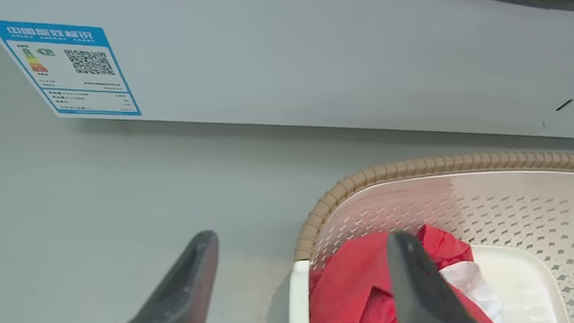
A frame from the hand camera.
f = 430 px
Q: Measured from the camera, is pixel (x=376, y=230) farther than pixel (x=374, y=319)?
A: yep
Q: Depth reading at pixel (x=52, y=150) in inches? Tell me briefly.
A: Somewhere near 14.9 inches.
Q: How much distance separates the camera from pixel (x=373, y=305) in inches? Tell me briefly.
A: About 9.5 inches.
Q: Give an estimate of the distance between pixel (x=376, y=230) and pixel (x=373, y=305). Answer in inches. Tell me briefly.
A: Roughly 2.8 inches.
